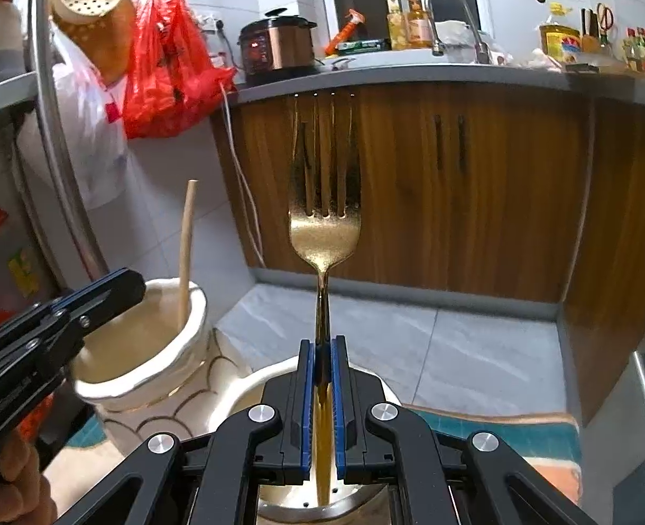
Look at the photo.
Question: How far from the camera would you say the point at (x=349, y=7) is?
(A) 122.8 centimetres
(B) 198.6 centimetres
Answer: A

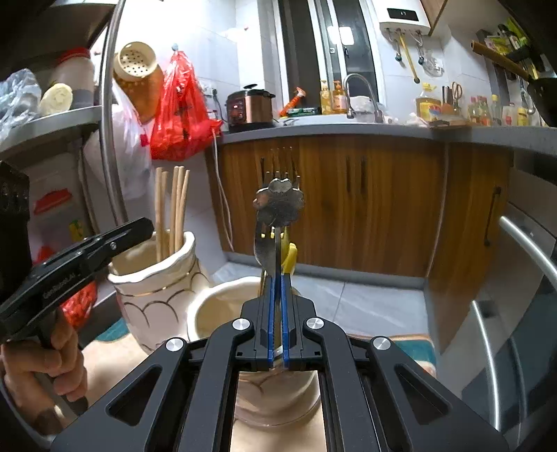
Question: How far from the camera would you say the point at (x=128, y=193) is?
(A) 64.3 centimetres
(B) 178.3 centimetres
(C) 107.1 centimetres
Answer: A

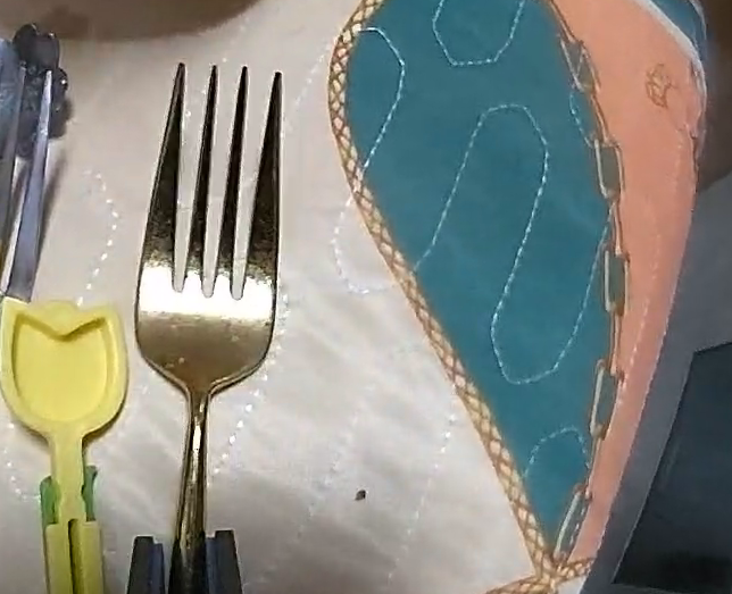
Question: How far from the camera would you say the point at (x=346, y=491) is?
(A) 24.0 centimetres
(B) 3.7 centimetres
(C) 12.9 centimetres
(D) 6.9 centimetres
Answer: C

